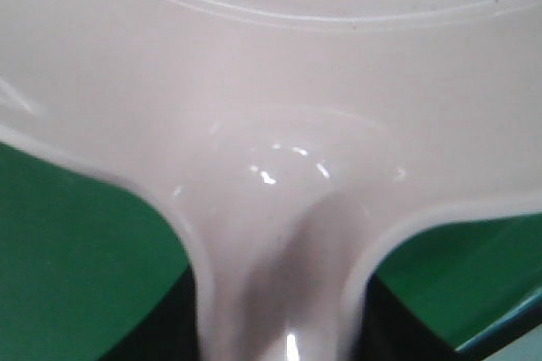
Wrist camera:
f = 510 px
The remaining forward travel before the fingers are even with the dustpan at pixel (290, 93) is 2 centimetres.
To aim the arm at the dustpan at pixel (290, 93), jog it 0 centimetres to the right and 4 centimetres up.
